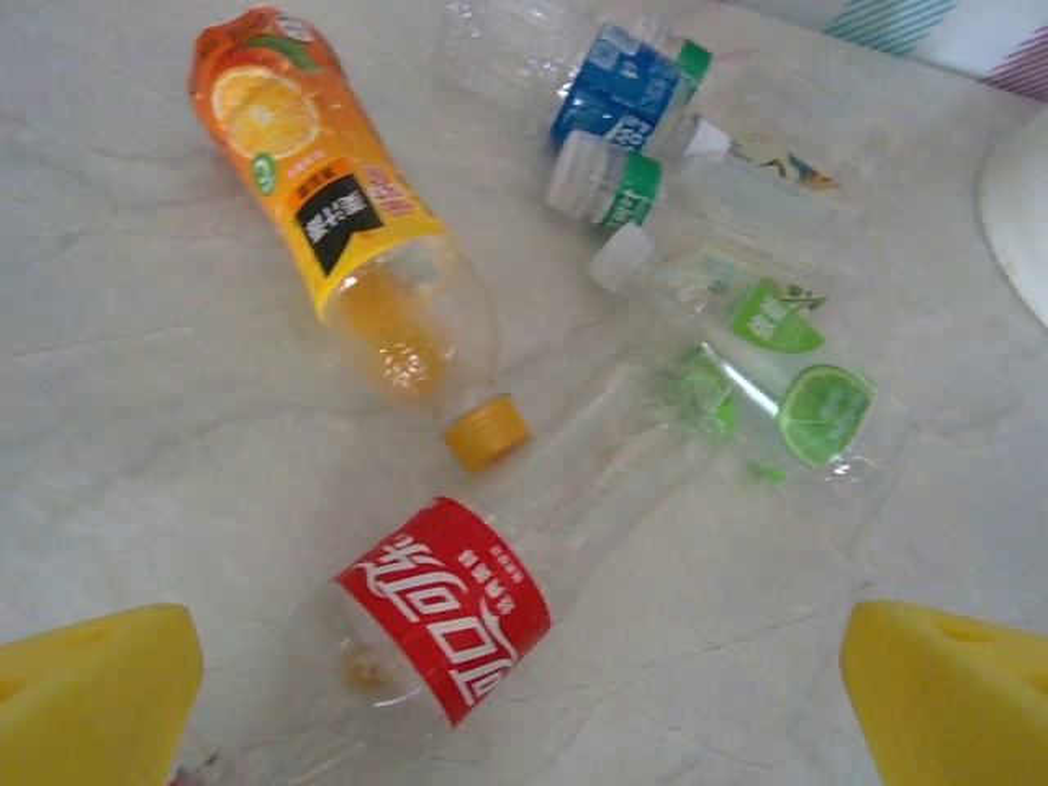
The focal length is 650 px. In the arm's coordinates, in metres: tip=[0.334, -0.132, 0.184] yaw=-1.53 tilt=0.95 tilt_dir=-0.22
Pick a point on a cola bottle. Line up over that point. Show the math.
Cola bottle: pixel (442, 614)
Going straight down, the gripper lands at: (367, 680)
Gap right in the picture ≈ 0.012 m
Gap up in the picture ≈ 0.016 m
Picture right, in the arm's axes = (cos(yaw), sin(yaw)) = (cos(-1.53), sin(-1.53)) = (0.041, -0.999)
Picture up, in the arm's axes = (-sin(yaw), cos(yaw)) = (0.999, 0.041)
Move = gap right × picture right + gap up × picture up = 0.012 × (0.041, -0.999) + 0.016 × (0.999, 0.041) = (0.016, -0.011) m
New position = tip + move = (0.334, -0.132) + (0.016, -0.011) = (0.350, -0.143) m
Distance to move = √(0.016² + (-0.011)²) = 0.019 m
Lined up already (within 0.02 m)? 0.019 < 0.02, so yes
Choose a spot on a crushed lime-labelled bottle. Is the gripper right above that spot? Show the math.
Crushed lime-labelled bottle: pixel (786, 402)
Going straight down, the gripper lands at: (367, 680)
Gap right in the picture ≈ 0.159 m
Gap up in the picture ≈ 0.108 m
Picture right, in the arm's axes = (cos(yaw), sin(yaw)) = (cos(-1.53), sin(-1.53)) = (0.041, -0.999)
Picture up, in the arm's axes = (-sin(yaw), cos(yaw)) = (0.999, 0.041)
Move = gap right × picture right + gap up × picture up = 0.159 × (0.041, -0.999) + 0.108 × (0.999, 0.041) = (0.114, -0.154) m
New position = tip + move = (0.334, -0.132) + (0.114, -0.154) = (0.448, -0.286) m
Distance to move = √(0.114² + (-0.154)²) = 0.192 m
Lined up (within 0.02 m)? 0.192 ≥ 0.02, so no
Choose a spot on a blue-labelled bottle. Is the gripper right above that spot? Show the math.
Blue-labelled bottle: pixel (614, 82)
Going straight down, the gripper lands at: (367, 680)
Gap right in the picture ≈ 0.085 m
Gap up in the picture ≈ 0.265 m
Picture right, in the arm's axes = (cos(yaw), sin(yaw)) = (cos(-1.53), sin(-1.53)) = (0.041, -0.999)
Picture up, in the arm's axes = (-sin(yaw), cos(yaw)) = (0.999, 0.041)
Move = gap right × picture right + gap up × picture up = 0.085 × (0.041, -0.999) + 0.265 × (0.999, 0.041) = (0.268, -0.074) m
New position = tip + move = (0.334, -0.132) + (0.268, -0.074) = (0.602, -0.206) m
Distance to move = √(0.268² + (-0.074)²) = 0.278 m
Lined up (within 0.02 m)? 0.278 ≥ 0.02, so no
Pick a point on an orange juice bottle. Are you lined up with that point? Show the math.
Orange juice bottle: pixel (328, 197)
Going straight down, the gripper lands at: (367, 680)
Gap right in the picture ≈ -0.037 m
Gap up in the picture ≈ 0.161 m
Picture right, in the arm's axes = (cos(yaw), sin(yaw)) = (cos(-1.53), sin(-1.53)) = (0.041, -0.999)
Picture up, in the arm's axes = (-sin(yaw), cos(yaw)) = (0.999, 0.041)
Move = gap right × picture right + gap up × picture up = -0.037 × (0.041, -0.999) + 0.161 × (0.999, 0.041) = (0.159, 0.044) m
New position = tip + move = (0.334, -0.132) + (0.159, 0.044) = (0.493, -0.088) m
Distance to move = √(0.159² + 0.044²) = 0.165 m
Lined up (within 0.02 m)? 0.165 ≥ 0.02, so no
